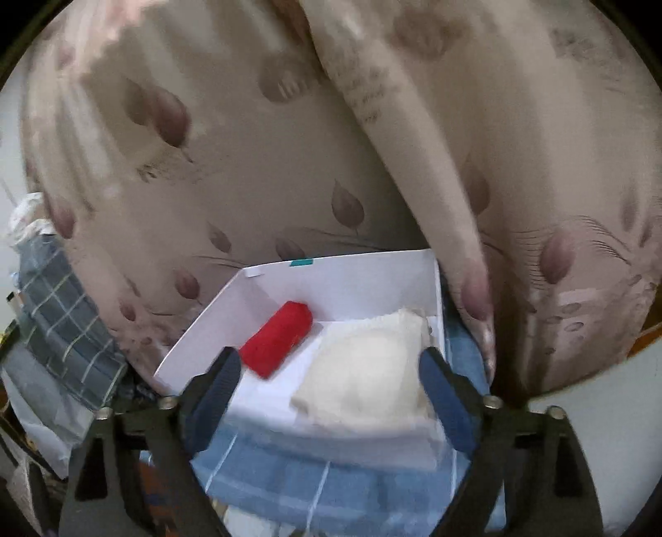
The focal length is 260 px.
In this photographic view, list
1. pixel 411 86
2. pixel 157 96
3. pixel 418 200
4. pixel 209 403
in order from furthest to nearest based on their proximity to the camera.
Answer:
pixel 157 96 > pixel 418 200 > pixel 411 86 > pixel 209 403

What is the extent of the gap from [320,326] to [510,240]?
12.81 inches

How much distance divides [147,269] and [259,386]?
436 millimetres

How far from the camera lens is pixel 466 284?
0.831 feet

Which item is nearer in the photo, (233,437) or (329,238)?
(233,437)

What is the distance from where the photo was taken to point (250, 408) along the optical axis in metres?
0.30

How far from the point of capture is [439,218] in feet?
0.76

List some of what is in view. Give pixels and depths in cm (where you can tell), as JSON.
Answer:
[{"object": "grey checked cloth", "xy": [62, 296]}, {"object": "towel", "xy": [289, 479], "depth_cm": 20.0}, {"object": "white box", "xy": [289, 284], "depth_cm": 38.9}]

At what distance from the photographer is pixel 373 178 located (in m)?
0.36

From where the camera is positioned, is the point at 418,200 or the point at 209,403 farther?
the point at 418,200

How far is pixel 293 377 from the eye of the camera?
1.078ft

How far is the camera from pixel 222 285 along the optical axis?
23.26 inches

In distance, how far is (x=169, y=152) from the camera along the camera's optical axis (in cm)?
37.8

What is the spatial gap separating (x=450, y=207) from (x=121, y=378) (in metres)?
1.10

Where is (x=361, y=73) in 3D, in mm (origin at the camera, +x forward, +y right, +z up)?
(159, 26, 171)

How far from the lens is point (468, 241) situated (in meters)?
0.23

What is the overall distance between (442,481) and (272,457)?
18.0 centimetres

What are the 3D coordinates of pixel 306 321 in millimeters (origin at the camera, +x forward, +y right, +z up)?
(380, -36, -63)
